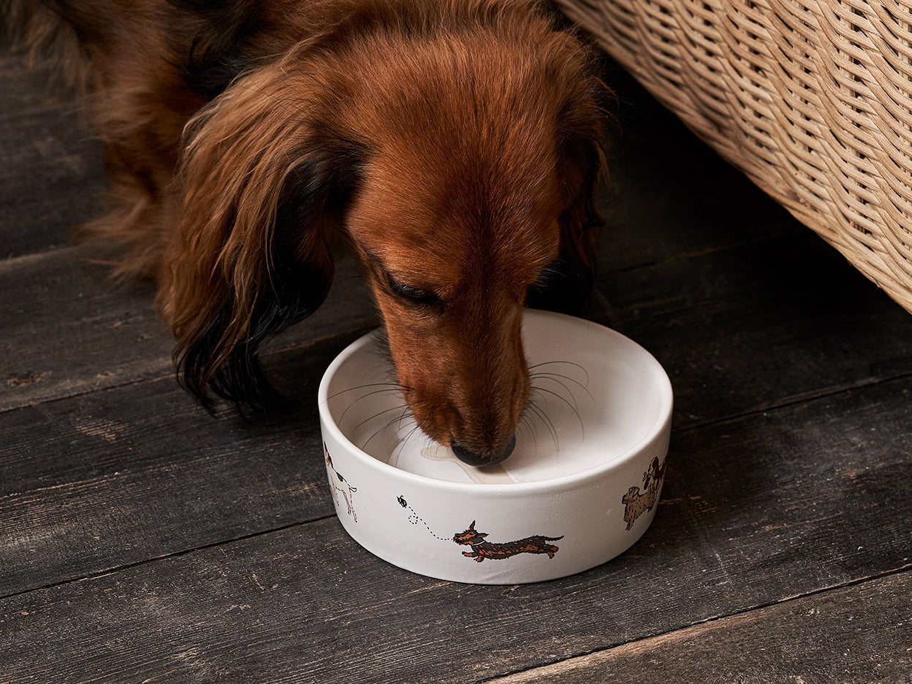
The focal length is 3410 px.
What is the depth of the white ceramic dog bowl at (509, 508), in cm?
146.1
